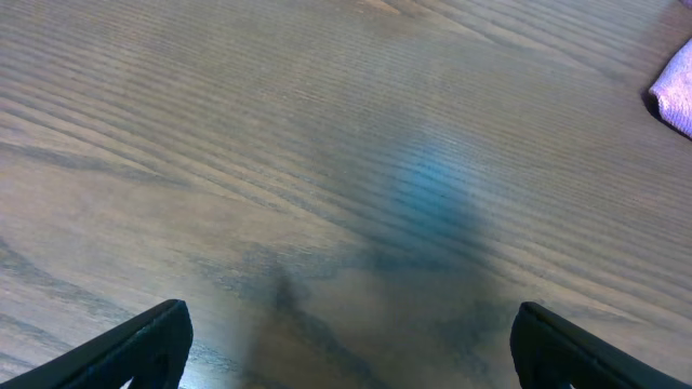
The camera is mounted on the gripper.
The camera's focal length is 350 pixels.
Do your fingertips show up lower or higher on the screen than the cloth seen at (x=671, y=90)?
In the shot, the fingertips appear lower than the cloth seen at (x=671, y=90).
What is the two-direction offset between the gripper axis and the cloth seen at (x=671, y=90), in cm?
You'd move 22.8 cm to the right and 3.1 cm up.
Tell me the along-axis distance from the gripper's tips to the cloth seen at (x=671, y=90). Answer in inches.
7.2 in along the approach axis.
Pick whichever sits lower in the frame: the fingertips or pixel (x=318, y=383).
In the frame, pixel (x=318, y=383) appears lower than the fingertips.
